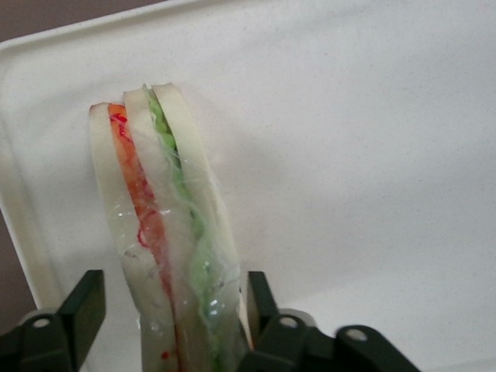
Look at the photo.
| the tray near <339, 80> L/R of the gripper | Right. |
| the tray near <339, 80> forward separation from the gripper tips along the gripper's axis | 5 centimetres. |
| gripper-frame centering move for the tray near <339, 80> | Right 8 centimetres, up 9 centimetres. |
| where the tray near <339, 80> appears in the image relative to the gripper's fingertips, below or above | Above. |
